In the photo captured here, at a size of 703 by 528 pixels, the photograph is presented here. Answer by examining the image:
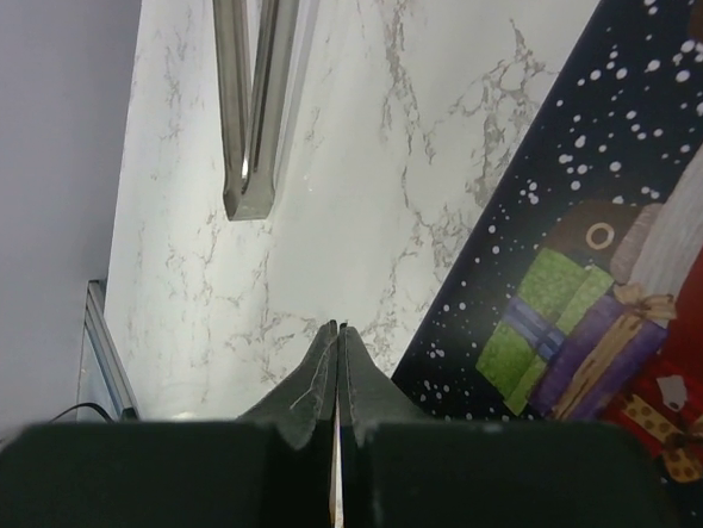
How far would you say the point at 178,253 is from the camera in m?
0.393

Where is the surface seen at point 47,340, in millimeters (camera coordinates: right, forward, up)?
(-440, 659, -110)

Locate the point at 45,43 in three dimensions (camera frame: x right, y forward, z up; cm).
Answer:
(-30.2, 45.5, 21.8)

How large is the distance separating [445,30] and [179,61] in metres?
0.266

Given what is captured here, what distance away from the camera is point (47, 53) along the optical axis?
18.11 inches

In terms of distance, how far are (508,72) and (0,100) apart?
51.5 centimetres

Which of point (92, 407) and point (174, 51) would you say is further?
point (92, 407)

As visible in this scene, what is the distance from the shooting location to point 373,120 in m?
0.212

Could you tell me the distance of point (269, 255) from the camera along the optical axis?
0.928ft

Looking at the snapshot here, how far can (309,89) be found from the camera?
9.67 inches

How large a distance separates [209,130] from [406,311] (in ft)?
0.717

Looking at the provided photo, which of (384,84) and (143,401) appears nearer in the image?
(384,84)

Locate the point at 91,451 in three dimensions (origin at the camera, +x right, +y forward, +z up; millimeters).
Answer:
(-18, 32, -13)

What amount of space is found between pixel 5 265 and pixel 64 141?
7.10 inches

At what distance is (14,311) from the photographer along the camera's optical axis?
606mm

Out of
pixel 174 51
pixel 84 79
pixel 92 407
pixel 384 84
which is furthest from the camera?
pixel 92 407

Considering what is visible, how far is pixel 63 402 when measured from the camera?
74.2 centimetres

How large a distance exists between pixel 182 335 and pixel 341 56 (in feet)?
0.898

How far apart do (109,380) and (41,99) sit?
1.094 ft

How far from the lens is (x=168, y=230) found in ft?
1.332

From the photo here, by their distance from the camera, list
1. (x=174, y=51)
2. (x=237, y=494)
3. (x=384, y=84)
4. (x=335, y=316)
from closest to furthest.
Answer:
1. (x=237, y=494)
2. (x=384, y=84)
3. (x=335, y=316)
4. (x=174, y=51)

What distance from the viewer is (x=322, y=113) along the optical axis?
0.784ft

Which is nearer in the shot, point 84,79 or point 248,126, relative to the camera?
point 248,126
